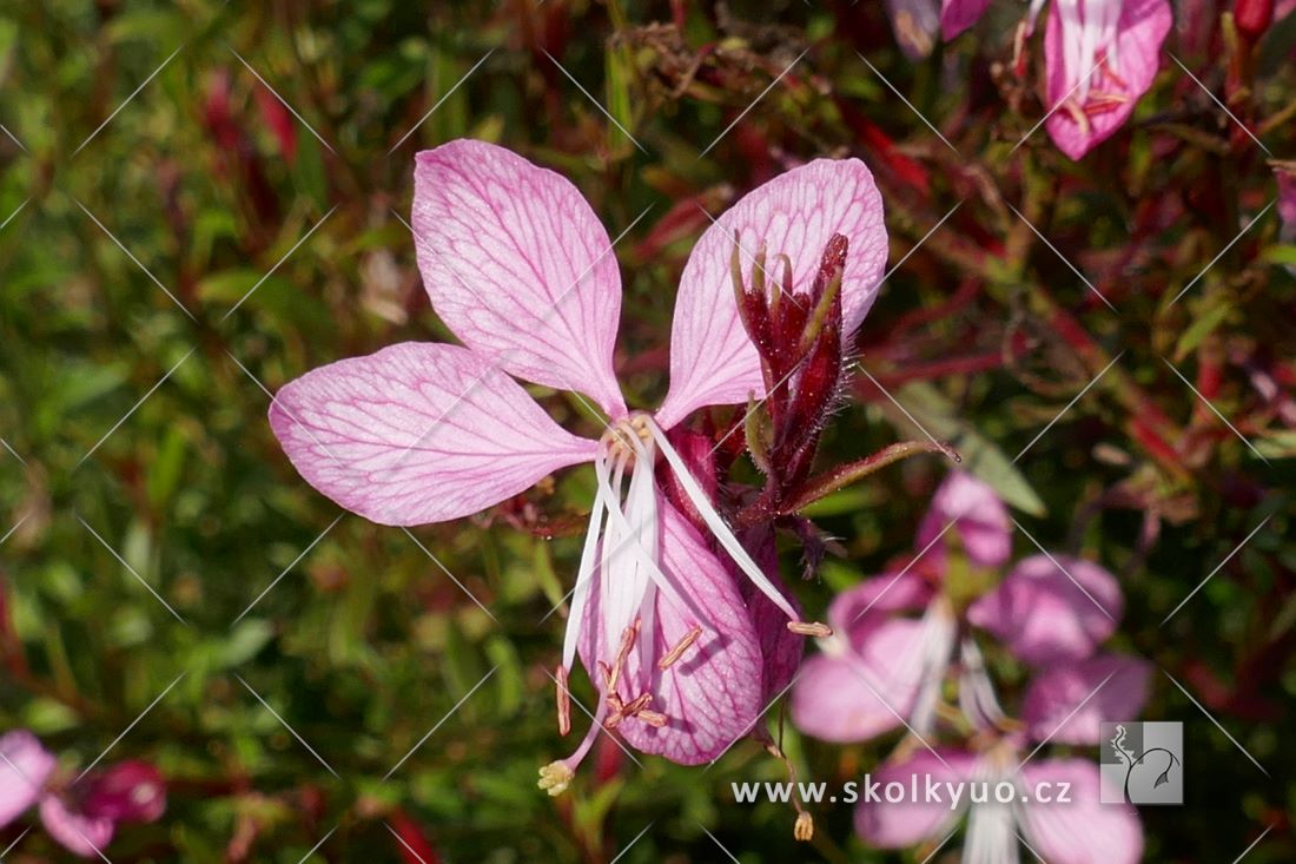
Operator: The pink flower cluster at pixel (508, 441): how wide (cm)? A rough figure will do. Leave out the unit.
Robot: 3
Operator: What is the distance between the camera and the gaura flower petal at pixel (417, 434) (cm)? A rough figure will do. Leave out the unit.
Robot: 10
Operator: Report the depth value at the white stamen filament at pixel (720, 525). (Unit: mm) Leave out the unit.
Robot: 91
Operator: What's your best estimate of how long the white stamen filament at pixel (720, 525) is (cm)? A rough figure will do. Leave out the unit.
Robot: 1
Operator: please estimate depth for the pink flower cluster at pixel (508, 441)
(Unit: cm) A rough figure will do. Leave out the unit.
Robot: 10
